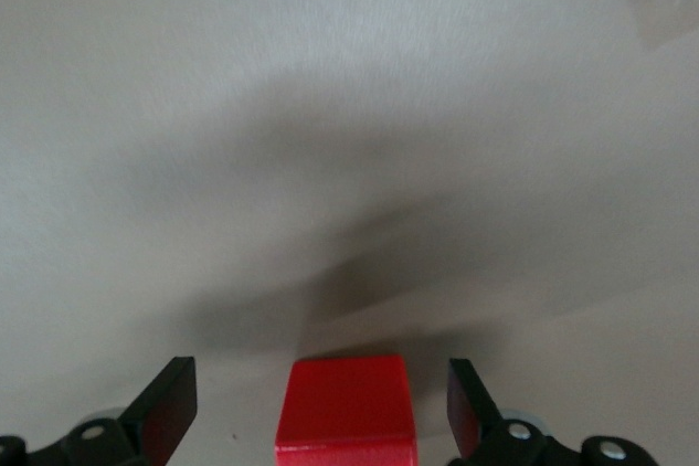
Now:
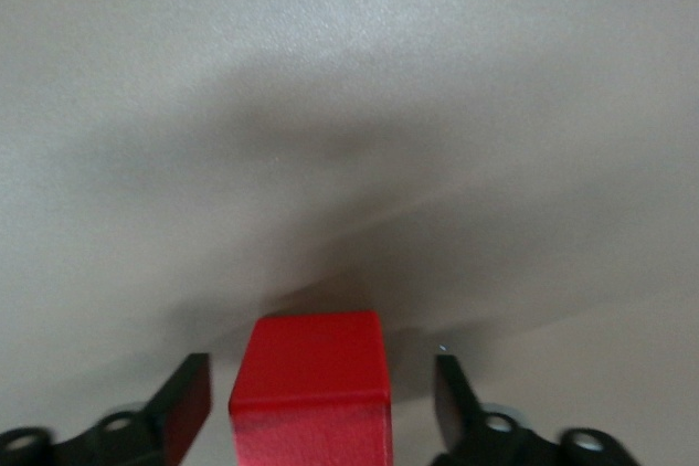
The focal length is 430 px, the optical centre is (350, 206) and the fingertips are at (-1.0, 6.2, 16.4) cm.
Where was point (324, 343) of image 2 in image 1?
[355, 387]
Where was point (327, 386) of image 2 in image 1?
[360, 430]
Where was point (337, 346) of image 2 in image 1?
[367, 389]
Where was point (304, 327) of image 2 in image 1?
[336, 369]
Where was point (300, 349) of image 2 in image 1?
[334, 392]
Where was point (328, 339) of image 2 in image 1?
[359, 382]
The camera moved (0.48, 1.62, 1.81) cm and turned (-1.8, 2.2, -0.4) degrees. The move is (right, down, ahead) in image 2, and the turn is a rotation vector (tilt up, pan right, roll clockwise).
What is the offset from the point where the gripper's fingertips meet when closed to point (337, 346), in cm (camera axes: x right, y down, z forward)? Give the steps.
In image 1: (367, 389)
Lens distortion: small, but the parallax is too slight for a reliable depth
Depth by eye: about 15.3 cm
Right of the camera = (x - centre x) * depth / focal length = (337 - 350) * 15.3 / 430 = -0.5 cm
Down from the camera = (y - centre y) * depth / focal length = (346 - 206) * 15.3 / 430 = 5.0 cm
From the fingertips = (right, down, depth) - fingertips = (-0.5, 5.0, 15.3) - (-1.0, 6.2, 16.4) = (0.5, -1.2, -1.1) cm
Is that point where the fingertips would close? maybe
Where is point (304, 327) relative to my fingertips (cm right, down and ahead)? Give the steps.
In image 1: (336, 369)
Lens distortion: small
Corrected for the turn = (336, 369) rotated by (1.8, -2.2, 0.4) degrees = (319, 354)
Parallax in y = 354 - 327 = 27 px
Pixels from centre = 354 - 206 = 148 px
Depth = (focal length * move down - pixels from centre * move ahead) / parallax = (430 * 1.62 - 148 * 1.81) / 27 = (696.6 - 267.88) / 27 = 428.72 / 27 = 15.9 cm
Right of the camera = (x - centre x) * depth / focal length = (304 - 350) * 15.9 / 430 = -1.7 cm
Down from the camera = (y - centre y) * depth / focal length = (327 - 206) * 15.9 / 430 = 4.5 cm
From the fingertips = (right, down, depth) - fingertips = (-1.7, 4.5, 15.9) - (-1.0, 6.2, 16.4) = (-0.7, -1.7, -0.5) cm
Is that point where the fingertips would close? maybe
